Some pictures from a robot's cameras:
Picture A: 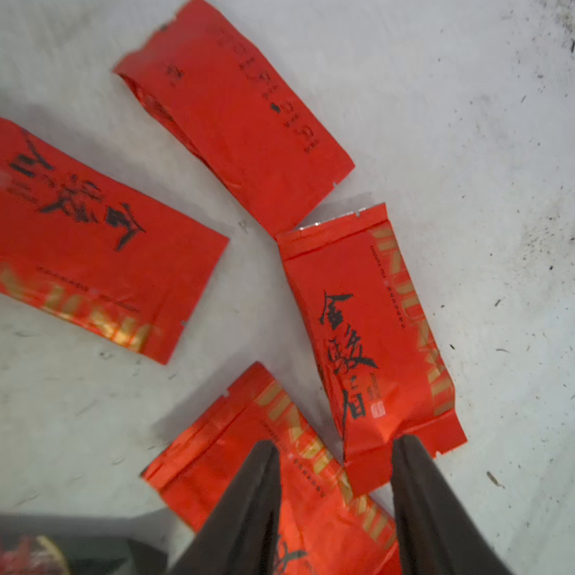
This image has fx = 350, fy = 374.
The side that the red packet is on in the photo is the left.
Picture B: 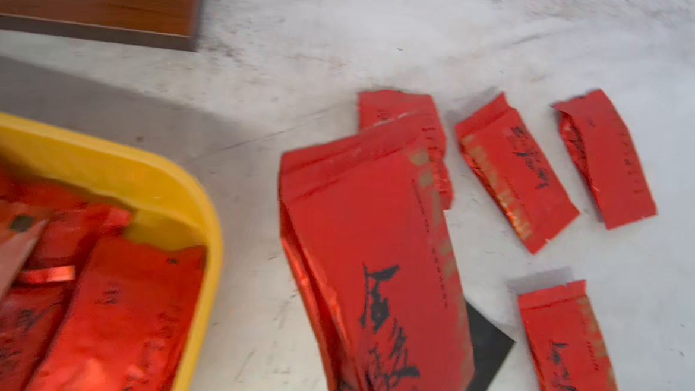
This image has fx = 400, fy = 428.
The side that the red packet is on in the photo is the right.
